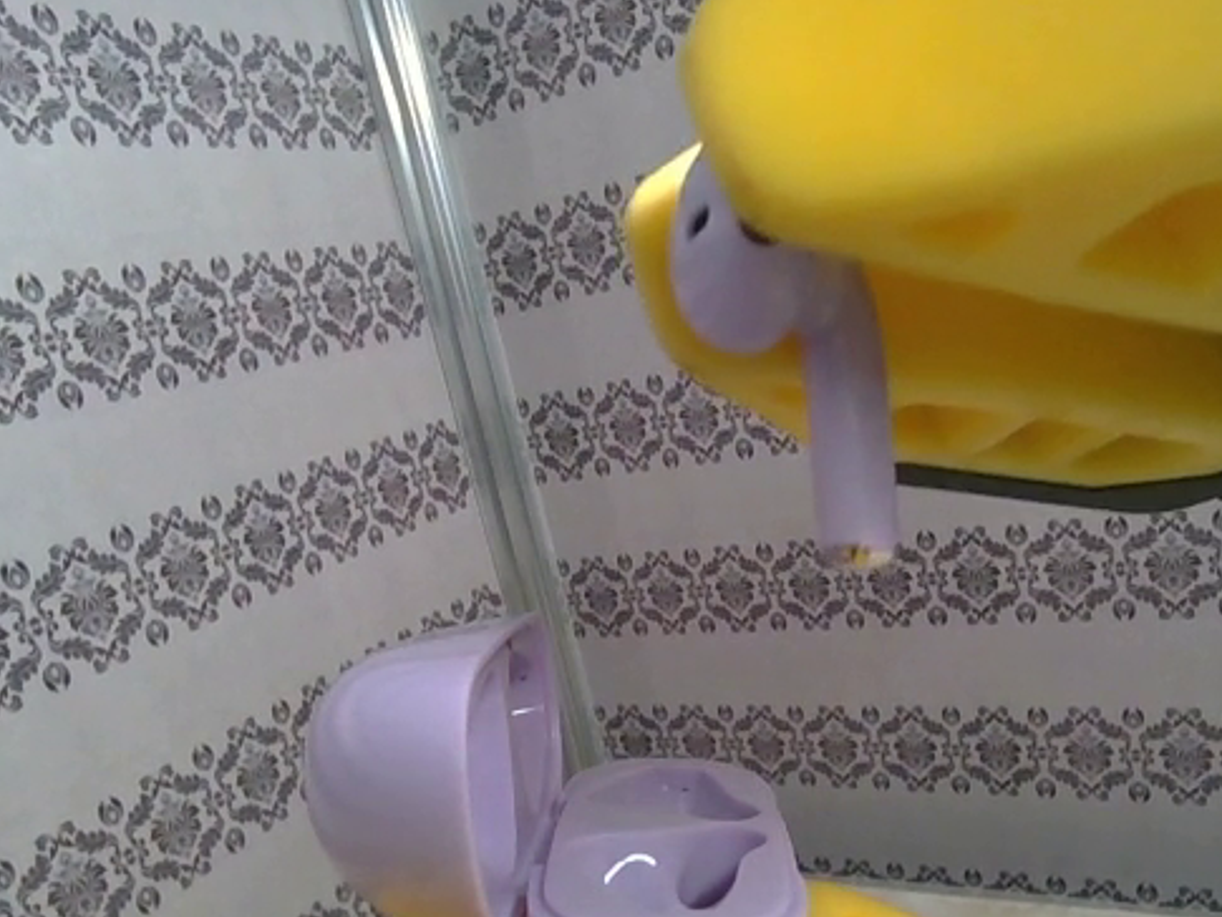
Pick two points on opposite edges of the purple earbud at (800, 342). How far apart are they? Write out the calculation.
Actual size ≈ 2.8 cm
Edge pixels: (693, 166), (896, 497)
Apparent size = √((896 − 693)² + (497 − 166)²) = 388 px
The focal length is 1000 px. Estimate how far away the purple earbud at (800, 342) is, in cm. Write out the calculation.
Depth = focal length × actual size ÷ apparent size = 1000 × 2.8 ÷ 388 = 7.2 cm
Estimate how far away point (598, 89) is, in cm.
66.7
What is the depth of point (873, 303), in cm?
7.4
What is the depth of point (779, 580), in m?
0.734
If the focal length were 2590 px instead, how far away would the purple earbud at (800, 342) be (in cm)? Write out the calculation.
Depth = focal length × actual size ÷ apparent size = 2590 × 2.8 ÷ 388 = 18.7 cm
